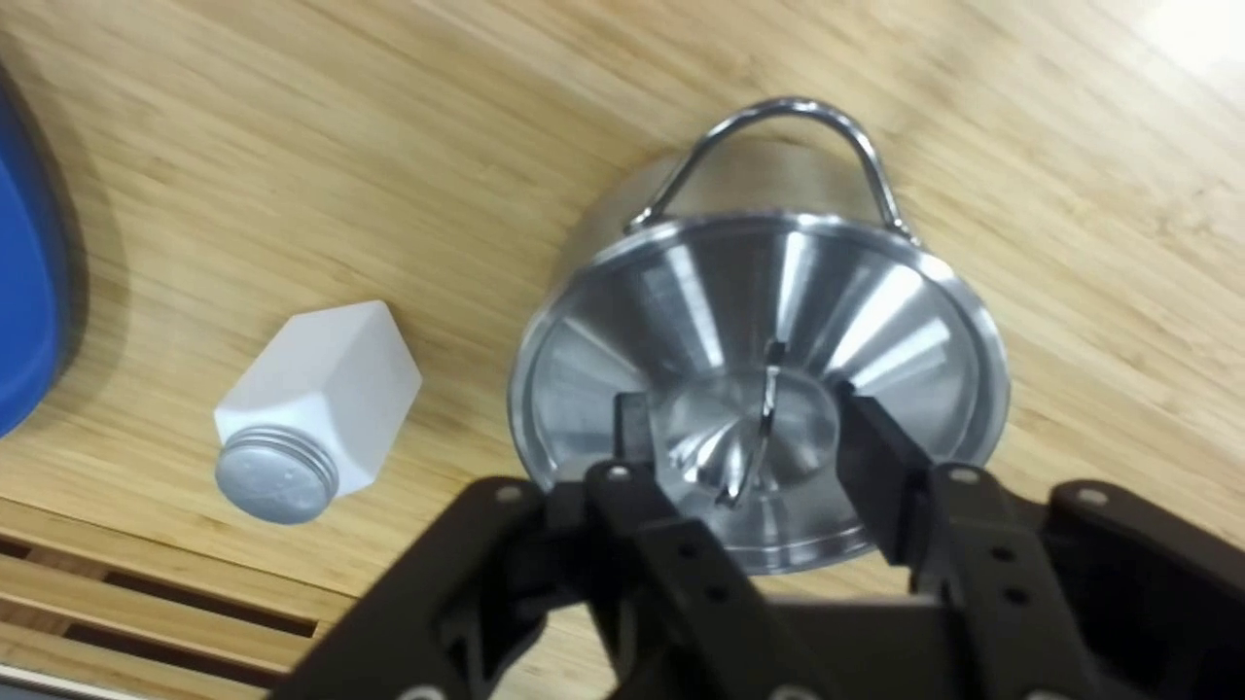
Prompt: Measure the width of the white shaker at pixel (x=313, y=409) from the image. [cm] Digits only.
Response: 4.9

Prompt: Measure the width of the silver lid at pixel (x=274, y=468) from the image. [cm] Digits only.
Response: 3.0

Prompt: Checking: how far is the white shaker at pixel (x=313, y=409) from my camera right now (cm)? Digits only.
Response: 19.2

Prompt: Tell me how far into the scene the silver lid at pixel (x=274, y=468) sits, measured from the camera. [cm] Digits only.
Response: 18.7

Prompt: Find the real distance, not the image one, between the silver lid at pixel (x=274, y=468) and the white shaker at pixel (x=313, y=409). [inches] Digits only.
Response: 0.7

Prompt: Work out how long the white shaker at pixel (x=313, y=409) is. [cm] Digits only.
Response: 7.3

